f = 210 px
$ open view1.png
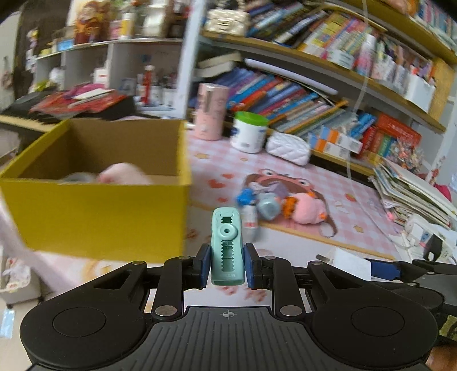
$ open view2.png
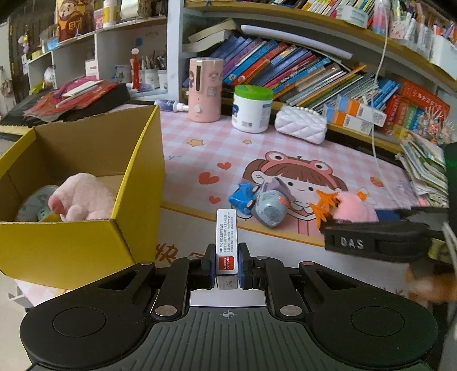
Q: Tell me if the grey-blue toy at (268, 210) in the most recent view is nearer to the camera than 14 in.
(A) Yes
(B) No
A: (A) Yes
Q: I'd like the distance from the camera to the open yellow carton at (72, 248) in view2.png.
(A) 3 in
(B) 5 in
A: (B) 5 in
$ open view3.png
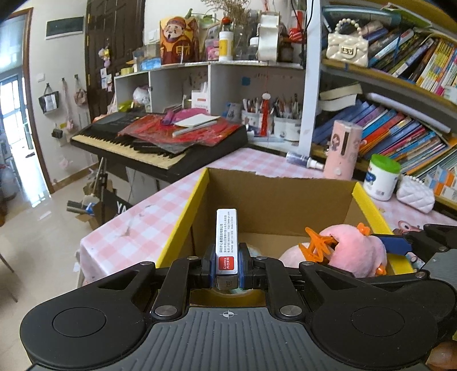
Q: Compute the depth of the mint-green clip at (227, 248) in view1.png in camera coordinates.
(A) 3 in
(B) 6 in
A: (B) 6 in
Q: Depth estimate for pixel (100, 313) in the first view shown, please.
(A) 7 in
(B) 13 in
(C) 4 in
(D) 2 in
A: (D) 2 in
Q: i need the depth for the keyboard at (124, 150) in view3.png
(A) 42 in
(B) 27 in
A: (B) 27 in
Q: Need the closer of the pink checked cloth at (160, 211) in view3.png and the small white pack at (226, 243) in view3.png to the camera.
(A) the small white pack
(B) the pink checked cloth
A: (A) the small white pack
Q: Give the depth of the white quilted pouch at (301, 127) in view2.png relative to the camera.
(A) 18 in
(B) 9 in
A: (A) 18 in
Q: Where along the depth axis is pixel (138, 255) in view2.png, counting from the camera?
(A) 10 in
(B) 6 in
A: (B) 6 in
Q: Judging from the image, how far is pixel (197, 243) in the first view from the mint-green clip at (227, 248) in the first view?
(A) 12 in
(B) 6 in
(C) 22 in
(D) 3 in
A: (B) 6 in
